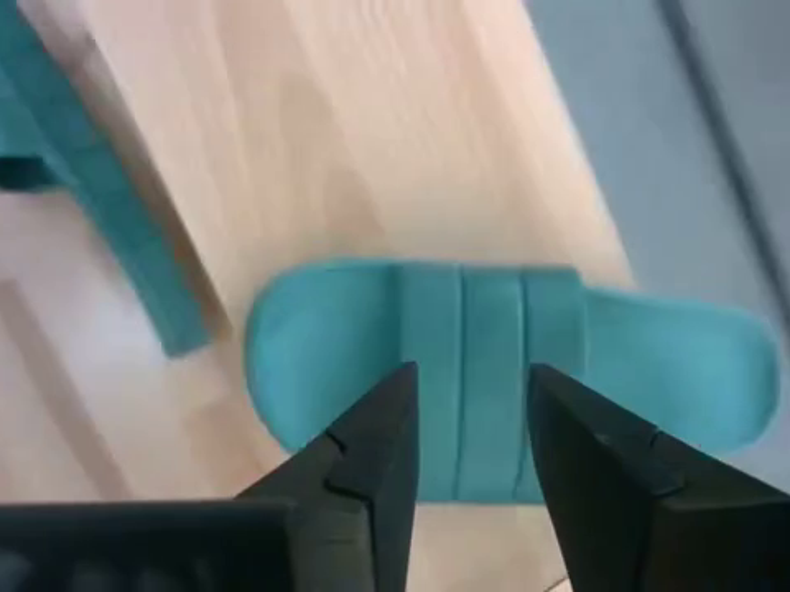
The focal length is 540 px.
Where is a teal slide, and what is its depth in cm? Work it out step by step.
Position in the image: (351, 318)
Opposite edges: (505, 502), (516, 269)
Size in pixels = sqrt((516 - 505)**2 + (502 - 269)**2) = 233 px
True size ~ 9.3 cm
Depth = focal length * true size / size in pixels = 540 * 9.3 / 233 = 21.6 cm
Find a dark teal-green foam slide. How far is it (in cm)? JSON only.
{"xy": [30, 145], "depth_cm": 25.3}
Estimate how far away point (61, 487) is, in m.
0.332
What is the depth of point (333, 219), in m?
0.244
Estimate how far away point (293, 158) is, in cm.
24.0
